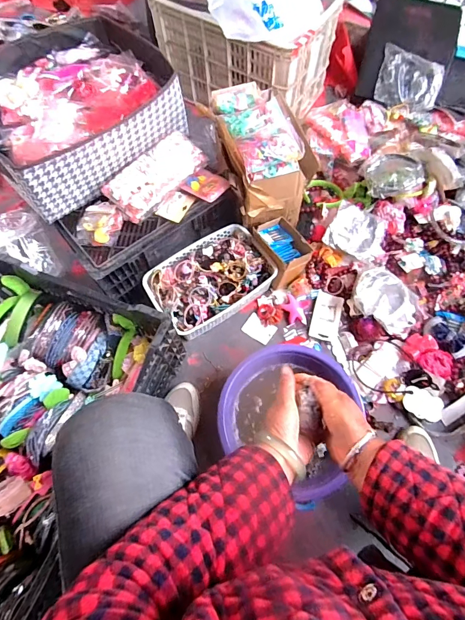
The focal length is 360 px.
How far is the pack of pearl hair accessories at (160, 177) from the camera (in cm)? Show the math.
Edges: (117, 208), (193, 143)
True size: about 22.4 cm
Size in pixels = sqrt((193 - 117)^2 + (208 - 143)^2) = 100 px
Distance from the camera = focal length * true size / size in pixels = 360 * 22.4 / 100 = 80.6 cm
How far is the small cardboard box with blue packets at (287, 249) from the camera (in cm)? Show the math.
Edges: (267, 222), (287, 288)
True size: about 17.4 cm
Size in pixels = sqrt((287 - 267)^2 + (288 - 222)^2) = 69 px
Distance from the camera = focal length * true size / size in pixels = 360 * 17.4 / 69 = 90.8 cm
